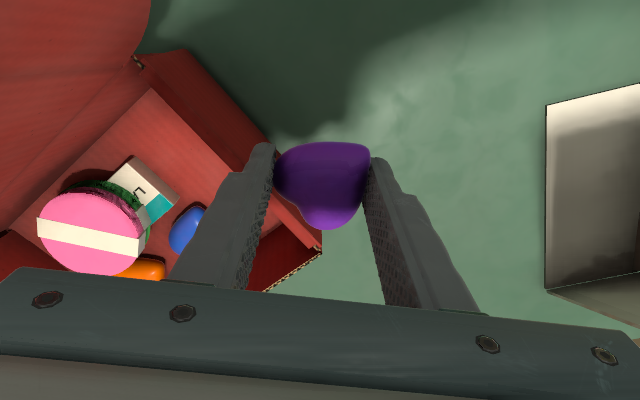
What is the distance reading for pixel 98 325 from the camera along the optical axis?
0.214 feet

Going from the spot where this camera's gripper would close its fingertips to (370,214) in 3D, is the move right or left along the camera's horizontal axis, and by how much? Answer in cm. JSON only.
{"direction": "right", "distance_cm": 2.3}

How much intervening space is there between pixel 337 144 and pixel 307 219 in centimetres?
4.3

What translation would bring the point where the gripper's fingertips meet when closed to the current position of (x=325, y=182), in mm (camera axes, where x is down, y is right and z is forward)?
(7, 3, -19)

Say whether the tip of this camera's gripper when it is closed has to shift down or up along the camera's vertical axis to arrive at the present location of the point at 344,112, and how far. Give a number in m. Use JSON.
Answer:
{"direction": "up", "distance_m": 0.055}

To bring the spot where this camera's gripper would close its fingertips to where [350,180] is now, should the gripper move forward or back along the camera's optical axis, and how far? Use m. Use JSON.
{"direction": "back", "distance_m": 0.019}

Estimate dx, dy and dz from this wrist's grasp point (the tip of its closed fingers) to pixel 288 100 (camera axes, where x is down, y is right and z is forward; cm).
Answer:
(-6.4, -2.5, 9.7)

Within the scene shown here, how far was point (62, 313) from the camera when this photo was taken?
0.066 metres

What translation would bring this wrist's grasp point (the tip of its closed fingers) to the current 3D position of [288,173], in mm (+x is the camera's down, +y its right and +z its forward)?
(3, -15, -20)

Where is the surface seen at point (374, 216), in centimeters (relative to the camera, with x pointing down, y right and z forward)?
(0.7, 2.4, 17.0)

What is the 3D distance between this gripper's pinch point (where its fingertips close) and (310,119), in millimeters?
115

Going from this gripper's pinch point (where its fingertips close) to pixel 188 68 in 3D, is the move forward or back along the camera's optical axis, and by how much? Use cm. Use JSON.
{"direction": "forward", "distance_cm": 5.5}

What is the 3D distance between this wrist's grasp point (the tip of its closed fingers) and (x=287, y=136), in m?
0.119

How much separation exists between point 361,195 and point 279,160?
4.6 centimetres

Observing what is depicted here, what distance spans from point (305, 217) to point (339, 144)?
43 mm

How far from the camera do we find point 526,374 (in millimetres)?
69

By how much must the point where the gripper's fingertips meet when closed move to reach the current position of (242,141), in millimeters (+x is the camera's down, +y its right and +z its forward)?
(-25, -54, 56)

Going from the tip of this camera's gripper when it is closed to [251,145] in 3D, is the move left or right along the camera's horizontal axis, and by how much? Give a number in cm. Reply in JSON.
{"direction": "left", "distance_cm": 4.9}

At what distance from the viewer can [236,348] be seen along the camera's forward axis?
0.065 meters

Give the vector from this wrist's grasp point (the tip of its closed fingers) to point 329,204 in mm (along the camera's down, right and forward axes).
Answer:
(18, 5, -14)
